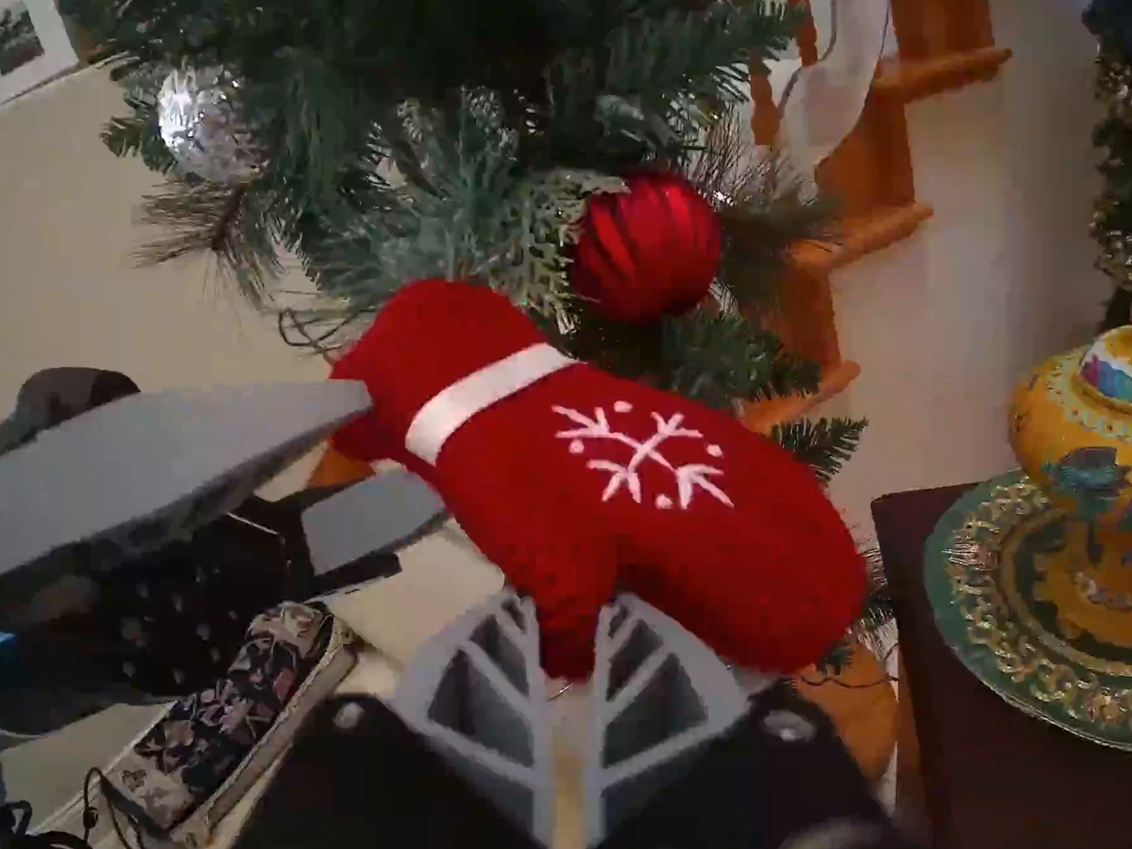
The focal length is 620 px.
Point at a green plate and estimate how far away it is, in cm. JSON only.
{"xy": [1131, 700], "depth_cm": 29.3}
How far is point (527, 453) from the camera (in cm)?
10.9
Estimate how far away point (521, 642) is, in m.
0.088
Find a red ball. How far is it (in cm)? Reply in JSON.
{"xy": [653, 238], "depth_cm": 27.2}
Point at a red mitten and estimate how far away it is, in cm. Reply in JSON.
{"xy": [591, 482], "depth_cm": 10.5}
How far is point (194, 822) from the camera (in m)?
1.191
